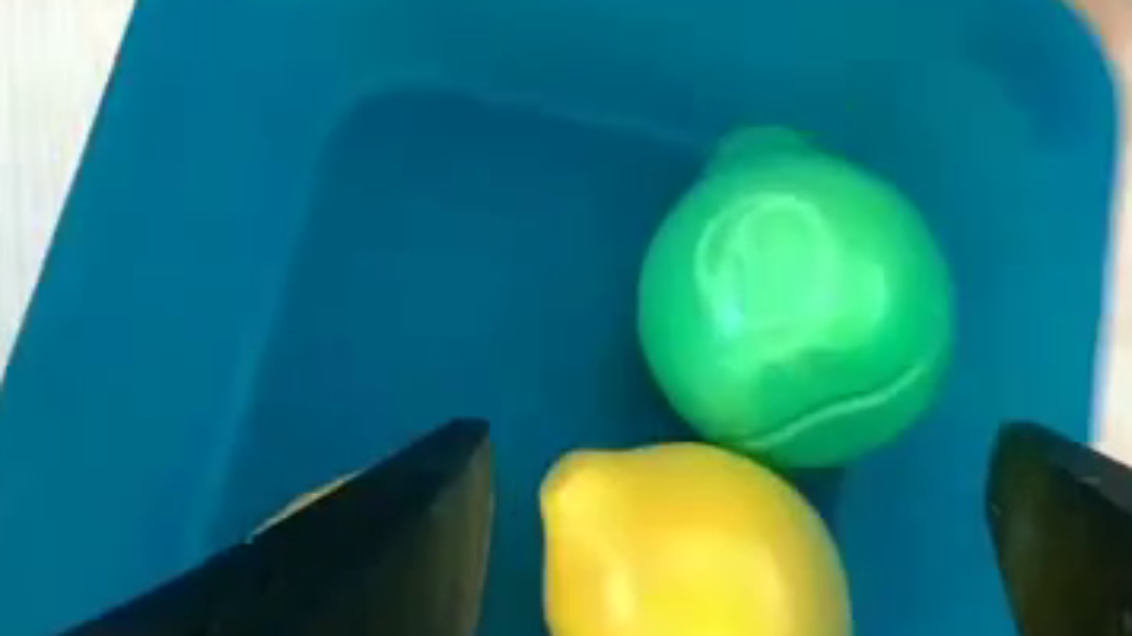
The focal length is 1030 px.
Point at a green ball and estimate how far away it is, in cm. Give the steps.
Location: (793, 300)
Endpoints: (659, 233), (939, 390)
Span in pixels = √((939 - 659)² + (390 - 233)²) = 321 px
True span ≈ 4.8 cm
Depth = focal length × true span / span in pixels = 1030 × 4.8 / 321 = 15.4 cm
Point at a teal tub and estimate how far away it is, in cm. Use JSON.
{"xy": [201, 246], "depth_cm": 14.7}
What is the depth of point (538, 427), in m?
0.178
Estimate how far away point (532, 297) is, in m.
0.184
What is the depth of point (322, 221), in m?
0.182
